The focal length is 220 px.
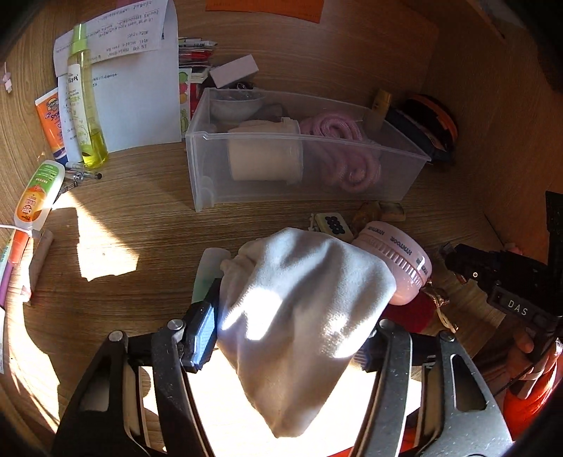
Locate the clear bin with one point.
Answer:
(204, 169)

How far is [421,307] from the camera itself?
0.132 m

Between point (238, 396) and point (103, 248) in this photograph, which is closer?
point (238, 396)

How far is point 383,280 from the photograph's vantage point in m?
0.083

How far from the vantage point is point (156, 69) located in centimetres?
18.2

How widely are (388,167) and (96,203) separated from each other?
1.060ft

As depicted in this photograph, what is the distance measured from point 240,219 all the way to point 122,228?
4.57 inches

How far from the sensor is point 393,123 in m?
0.389

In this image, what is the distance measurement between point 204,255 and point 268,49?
0.377m

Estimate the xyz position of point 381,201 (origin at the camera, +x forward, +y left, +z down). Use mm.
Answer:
(247, -124, -33)

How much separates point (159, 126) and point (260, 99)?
0.486 ft

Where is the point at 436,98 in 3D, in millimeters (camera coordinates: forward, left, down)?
(358, -381, -320)

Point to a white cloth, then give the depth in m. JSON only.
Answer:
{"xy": [299, 295], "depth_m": 0.084}

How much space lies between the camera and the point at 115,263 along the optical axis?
0.139 meters

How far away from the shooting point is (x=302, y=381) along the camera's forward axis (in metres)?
0.068

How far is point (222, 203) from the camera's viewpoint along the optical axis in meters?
0.202

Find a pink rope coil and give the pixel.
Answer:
(338,148)

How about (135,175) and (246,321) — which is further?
(135,175)

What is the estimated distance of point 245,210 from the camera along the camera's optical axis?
0.201m

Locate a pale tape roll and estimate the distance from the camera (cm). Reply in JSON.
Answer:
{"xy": [264, 155], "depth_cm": 16.4}

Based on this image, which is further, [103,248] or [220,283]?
[103,248]
